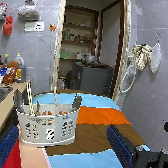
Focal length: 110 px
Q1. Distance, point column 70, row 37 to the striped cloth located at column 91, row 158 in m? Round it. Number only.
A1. 2.25

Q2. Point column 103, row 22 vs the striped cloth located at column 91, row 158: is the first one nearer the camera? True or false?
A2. False.

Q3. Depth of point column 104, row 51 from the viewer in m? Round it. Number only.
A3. 1.94

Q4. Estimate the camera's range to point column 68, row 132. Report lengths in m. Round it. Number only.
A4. 0.31

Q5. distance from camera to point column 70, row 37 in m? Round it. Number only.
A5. 2.13

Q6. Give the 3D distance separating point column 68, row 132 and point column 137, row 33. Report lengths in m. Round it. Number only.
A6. 1.25

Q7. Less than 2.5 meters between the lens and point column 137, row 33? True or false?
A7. True.

